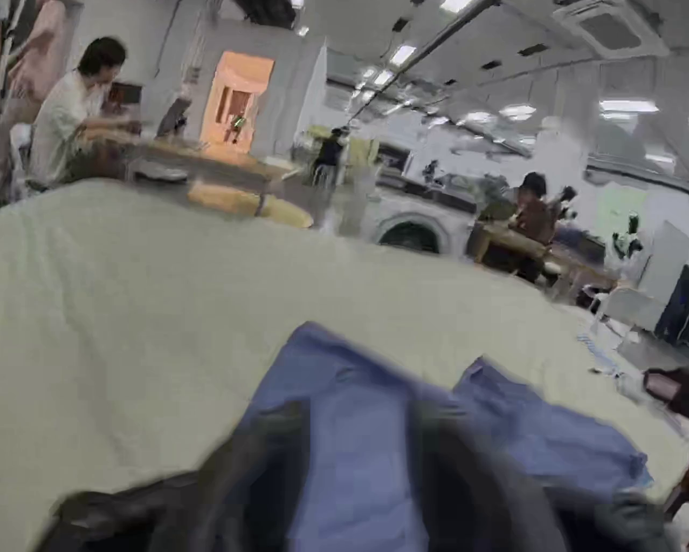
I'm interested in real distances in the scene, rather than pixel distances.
The spot at pixel column 119, row 390 to the spot at pixel column 110, row 232, how far?
44.9 centimeters.
Which is further off, the spot at pixel column 464, row 312 or the spot at pixel column 119, row 390?
The spot at pixel column 464, row 312.
Between the spot at pixel column 420, row 274 and the spot at pixel column 397, row 435, which is at greater depth?
The spot at pixel column 420, row 274.
What distance separates the spot at pixel column 158, row 58 from the camera?
391.3 centimeters.
The spot at pixel column 339, row 435 is it farther from camera than the spot at pixel column 110, row 232?
No.
